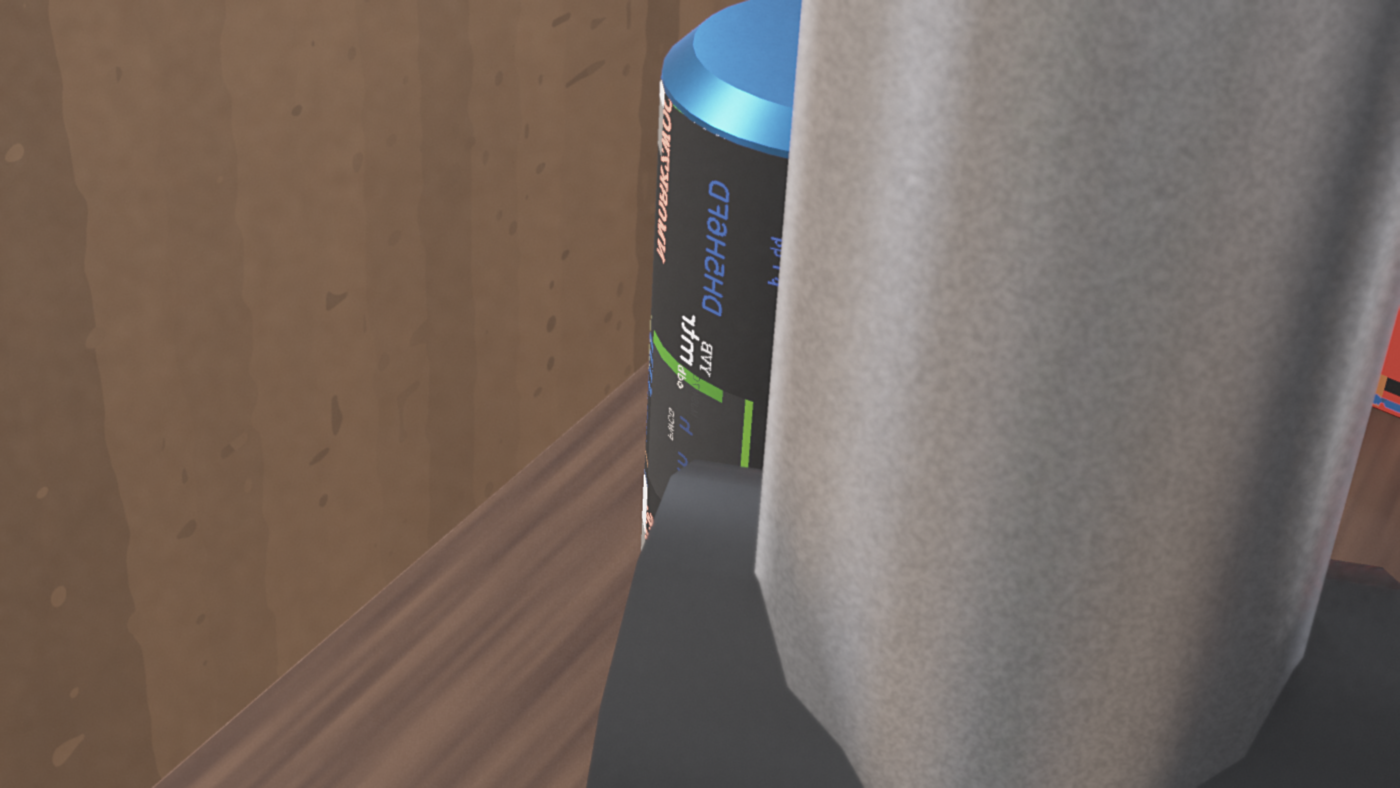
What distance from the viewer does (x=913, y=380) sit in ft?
0.48

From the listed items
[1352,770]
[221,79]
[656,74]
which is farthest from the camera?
[656,74]

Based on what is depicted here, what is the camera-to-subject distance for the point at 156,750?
82.8cm

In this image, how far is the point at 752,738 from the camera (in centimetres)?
16.8

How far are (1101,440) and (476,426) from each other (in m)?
0.86

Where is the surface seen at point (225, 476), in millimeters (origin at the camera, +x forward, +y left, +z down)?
(814, 200, 35)

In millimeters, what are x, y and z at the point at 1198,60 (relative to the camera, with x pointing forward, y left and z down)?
(126, -33, -22)

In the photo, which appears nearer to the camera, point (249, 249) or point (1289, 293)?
point (1289, 293)

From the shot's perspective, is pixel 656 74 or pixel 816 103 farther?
pixel 656 74

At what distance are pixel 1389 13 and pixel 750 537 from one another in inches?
3.08

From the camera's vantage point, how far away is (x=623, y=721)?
170mm

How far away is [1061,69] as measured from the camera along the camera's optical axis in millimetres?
129

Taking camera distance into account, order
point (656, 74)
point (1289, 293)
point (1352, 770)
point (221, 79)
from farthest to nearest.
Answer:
point (656, 74) > point (221, 79) > point (1352, 770) > point (1289, 293)

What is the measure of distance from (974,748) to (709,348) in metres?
0.11

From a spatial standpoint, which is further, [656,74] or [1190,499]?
[656,74]

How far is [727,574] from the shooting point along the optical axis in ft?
0.58

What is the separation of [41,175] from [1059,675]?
58.3 centimetres

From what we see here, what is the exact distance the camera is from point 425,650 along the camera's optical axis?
357mm

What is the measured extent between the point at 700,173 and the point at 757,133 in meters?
0.01

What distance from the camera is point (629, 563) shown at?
1.255 ft

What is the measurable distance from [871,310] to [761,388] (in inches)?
4.49

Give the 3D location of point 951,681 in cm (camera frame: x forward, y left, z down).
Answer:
(15.7, -2.0, 2.3)

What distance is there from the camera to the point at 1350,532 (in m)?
0.40
